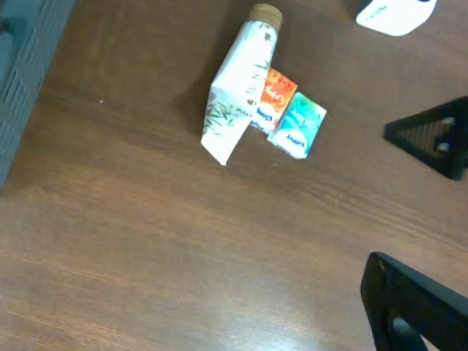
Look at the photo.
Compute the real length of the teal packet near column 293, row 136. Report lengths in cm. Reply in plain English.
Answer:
About 7.7 cm, I think.
